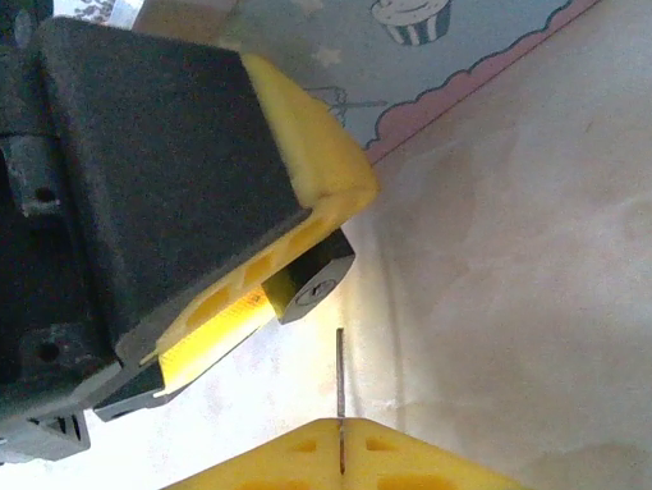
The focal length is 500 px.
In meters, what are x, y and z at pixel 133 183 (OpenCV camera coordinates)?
(-0.032, -0.010, 0.083)

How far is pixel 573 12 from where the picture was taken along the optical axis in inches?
4.13

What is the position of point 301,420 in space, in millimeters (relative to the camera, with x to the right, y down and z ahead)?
(-7, 51, 144)

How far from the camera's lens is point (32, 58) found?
96mm

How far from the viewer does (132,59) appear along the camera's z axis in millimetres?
93

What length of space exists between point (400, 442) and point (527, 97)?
0.256 ft

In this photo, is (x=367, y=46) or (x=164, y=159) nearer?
(x=164, y=159)

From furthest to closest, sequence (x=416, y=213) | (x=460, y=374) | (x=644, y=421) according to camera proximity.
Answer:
1. (x=416, y=213)
2. (x=460, y=374)
3. (x=644, y=421)

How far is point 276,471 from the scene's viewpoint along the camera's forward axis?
71mm

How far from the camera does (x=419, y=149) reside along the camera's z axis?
5.36 inches

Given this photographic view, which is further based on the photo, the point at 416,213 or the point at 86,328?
the point at 416,213

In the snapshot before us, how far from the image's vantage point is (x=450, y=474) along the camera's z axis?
0.228 ft

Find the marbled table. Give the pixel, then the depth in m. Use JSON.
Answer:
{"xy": [566, 275], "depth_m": 0.089}

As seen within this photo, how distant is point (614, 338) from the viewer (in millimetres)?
79

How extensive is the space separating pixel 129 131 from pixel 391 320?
74 millimetres

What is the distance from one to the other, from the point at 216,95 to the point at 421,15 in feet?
0.162

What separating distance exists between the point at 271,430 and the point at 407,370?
6.1 centimetres

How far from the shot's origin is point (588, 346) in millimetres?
82
